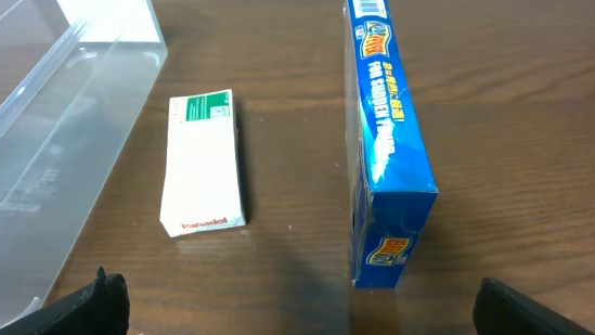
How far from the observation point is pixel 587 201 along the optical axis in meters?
0.24

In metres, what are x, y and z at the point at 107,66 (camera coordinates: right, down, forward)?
(-0.141, -0.075, 0.264)

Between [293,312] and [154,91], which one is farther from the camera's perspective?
[154,91]

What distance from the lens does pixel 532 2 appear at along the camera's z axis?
402 mm

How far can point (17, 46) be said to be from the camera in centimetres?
30.3

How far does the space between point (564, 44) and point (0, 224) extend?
1.560 ft

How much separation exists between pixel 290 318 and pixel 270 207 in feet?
0.25

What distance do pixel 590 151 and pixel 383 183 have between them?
0.23 m

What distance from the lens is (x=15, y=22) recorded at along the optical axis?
0.30 m

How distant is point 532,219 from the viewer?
0.23 meters

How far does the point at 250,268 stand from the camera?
22.0cm

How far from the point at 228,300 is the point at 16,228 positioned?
0.398 feet

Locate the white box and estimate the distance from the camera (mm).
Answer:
(204, 162), 244 mm

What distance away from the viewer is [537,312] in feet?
0.24

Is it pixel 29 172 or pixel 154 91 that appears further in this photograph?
pixel 154 91

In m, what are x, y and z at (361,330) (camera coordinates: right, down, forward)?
(0.036, 0.091, 0.193)

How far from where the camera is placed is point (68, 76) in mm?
221

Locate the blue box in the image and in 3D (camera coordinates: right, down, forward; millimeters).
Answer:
(390, 145), at (37, -9, 140)

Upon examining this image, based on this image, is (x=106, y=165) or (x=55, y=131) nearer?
(x=55, y=131)
